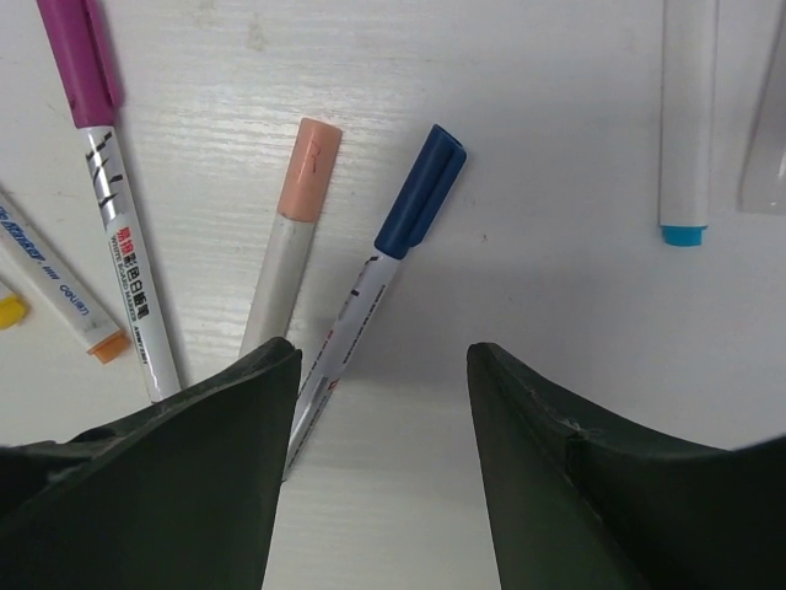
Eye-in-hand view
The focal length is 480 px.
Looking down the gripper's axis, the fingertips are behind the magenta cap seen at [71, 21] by 2.6 inches.
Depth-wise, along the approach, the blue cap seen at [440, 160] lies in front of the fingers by 1.5 inches.
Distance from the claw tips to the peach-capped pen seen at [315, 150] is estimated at 2.5 inches.
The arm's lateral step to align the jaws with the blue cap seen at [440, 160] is 0.7 inches right.
